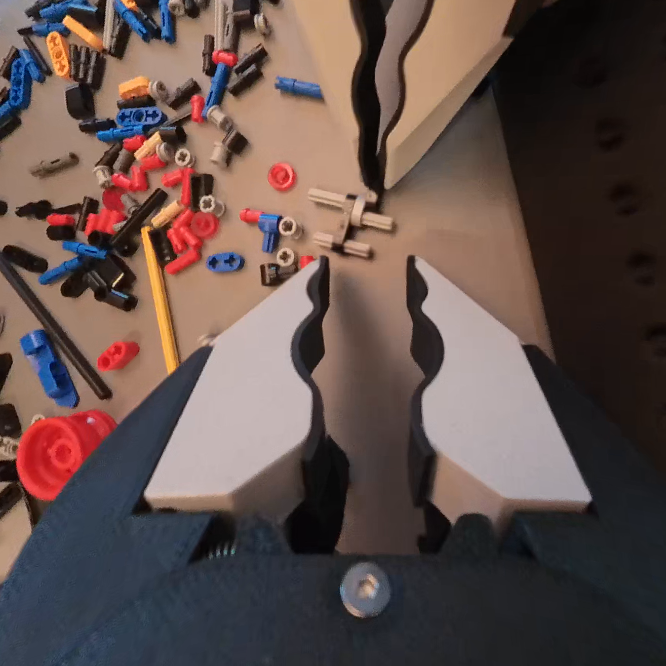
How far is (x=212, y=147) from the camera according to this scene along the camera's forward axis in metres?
0.176

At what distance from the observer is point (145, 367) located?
185mm

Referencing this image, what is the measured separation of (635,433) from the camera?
113 millimetres

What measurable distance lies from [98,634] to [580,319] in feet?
0.430

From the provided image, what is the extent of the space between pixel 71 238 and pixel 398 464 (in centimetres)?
17.5

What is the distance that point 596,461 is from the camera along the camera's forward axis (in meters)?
0.066

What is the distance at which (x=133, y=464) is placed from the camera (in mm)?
73

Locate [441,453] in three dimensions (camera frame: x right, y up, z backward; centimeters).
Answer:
(1.9, -2.0, -6.9)

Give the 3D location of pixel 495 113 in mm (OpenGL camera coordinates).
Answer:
(61, 82, -141)

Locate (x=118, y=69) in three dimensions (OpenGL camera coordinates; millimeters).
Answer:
(-98, 123, -191)

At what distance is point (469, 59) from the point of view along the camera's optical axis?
0.095m

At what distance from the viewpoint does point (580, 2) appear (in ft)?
0.380

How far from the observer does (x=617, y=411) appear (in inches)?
4.56

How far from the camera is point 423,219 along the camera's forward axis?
149mm

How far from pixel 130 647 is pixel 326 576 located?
2.2cm
